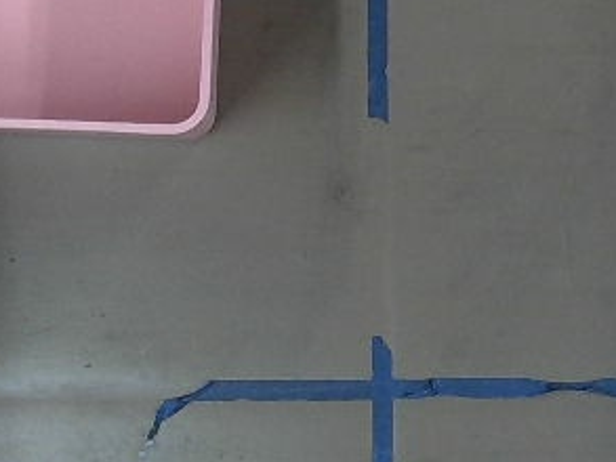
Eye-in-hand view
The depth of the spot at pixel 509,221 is 488 mm.
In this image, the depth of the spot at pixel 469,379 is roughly 486 mm.
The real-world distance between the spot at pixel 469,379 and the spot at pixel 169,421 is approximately 152 mm.
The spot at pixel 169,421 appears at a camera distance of 488 mm.
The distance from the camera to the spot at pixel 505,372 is 486 mm.
